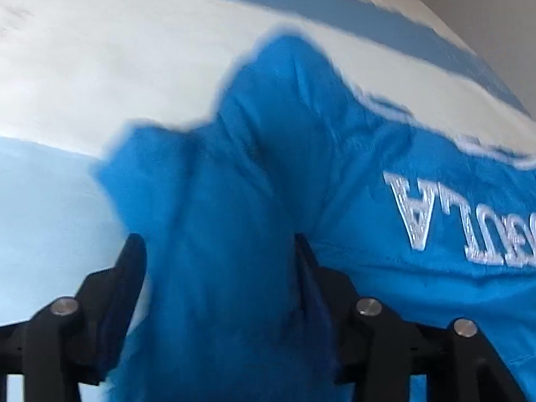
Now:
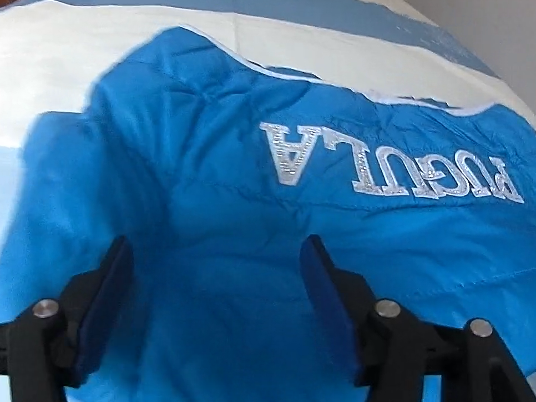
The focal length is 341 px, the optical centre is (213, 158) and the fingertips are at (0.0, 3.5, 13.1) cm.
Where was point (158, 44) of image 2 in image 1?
[291, 61]
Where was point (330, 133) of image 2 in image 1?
[444, 192]
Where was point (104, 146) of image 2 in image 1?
[270, 196]
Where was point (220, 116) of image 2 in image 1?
[354, 163]
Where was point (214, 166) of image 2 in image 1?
[355, 226]
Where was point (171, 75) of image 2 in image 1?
[309, 104]
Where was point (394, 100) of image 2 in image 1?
[471, 147]
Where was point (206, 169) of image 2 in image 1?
[344, 227]
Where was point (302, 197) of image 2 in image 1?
[428, 264]
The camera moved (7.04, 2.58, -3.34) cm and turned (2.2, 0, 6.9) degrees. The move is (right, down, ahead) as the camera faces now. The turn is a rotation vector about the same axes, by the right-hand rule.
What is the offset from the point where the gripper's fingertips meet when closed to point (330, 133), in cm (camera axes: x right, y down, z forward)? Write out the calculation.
Same point in image 1: (444, 192)
Lens distortion: too large to triangulate
Depth by eye ≈ 20.9 cm
Right of the camera ≈ 7.5 cm
Down from the camera ≈ -1.6 cm
Offset = (right, down, depth) − fingertips = (7.5, -1.6, 20.9) − (0.0, 3.5, 13.1) = (7.5, -5.1, 7.8) cm
Is that point where the fingertips would close? no
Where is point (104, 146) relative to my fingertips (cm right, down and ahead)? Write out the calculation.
Same point in image 1: (270, 196)
Lens distortion: small
Corrected for the turn = (270, 196) rotated by (-2.2, 0, -6.9) degrees = (275, 202)
Parallax in x = 275 − 104 = 171 px
Pixels from centre = 275 − 213 = 62 px
Depth = (focal length × move right − pixels from centre × move ahead) ÷ parallax = (341 × 7.04 − 62 × (-3.34)) ÷ 171 = (2400.64 − (-207.08)) ÷ 171 = 2607.72 ÷ 171 = 15.2 cm
Right of the camera ≈ -5.1 cm
Down from the camera ≈ -0.6 cm
Offset = (right, down, depth) − fingertips = (-5.1, -0.6, 15.2) − (0.0, 3.5, 13.1) = (-5.1, -4.1, 2.1) cm
Is that point where the fingertips would close? no
